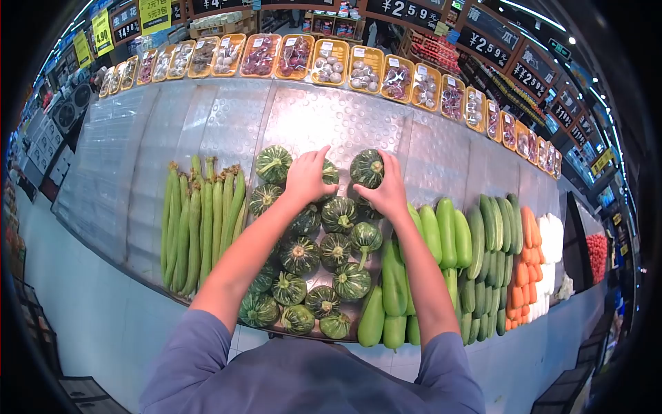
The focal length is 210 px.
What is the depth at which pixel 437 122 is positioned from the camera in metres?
0.65

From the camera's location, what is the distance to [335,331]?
558 mm

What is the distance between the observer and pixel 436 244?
57.9 centimetres

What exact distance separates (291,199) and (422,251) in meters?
0.30

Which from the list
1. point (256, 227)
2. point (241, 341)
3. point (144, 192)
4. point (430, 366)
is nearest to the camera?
point (430, 366)

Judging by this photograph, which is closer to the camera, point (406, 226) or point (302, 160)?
point (406, 226)

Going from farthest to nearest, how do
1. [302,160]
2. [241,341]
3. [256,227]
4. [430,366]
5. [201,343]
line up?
[241,341] → [302,160] → [256,227] → [430,366] → [201,343]

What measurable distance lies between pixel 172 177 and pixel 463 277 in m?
1.05

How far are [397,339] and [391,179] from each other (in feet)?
1.58

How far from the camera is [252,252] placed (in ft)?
1.27

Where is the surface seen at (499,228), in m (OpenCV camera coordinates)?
(0.636, 0.084, 0.604)

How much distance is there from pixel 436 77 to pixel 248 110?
680 mm

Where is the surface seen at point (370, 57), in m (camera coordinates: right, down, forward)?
(0.143, -0.519, 0.598)

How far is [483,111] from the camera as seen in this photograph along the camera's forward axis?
63.8cm

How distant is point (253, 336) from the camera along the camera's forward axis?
128.0 centimetres

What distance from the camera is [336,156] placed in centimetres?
63.5

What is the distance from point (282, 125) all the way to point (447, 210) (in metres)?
0.60

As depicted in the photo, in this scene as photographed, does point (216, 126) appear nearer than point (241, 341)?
Yes

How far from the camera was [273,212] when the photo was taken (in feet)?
1.42

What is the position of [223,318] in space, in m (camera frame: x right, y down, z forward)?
(-0.172, 0.181, 0.278)

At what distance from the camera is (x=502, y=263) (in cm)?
61.6

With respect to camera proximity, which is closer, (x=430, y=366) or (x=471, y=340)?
(x=430, y=366)

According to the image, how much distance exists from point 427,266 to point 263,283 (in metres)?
0.42
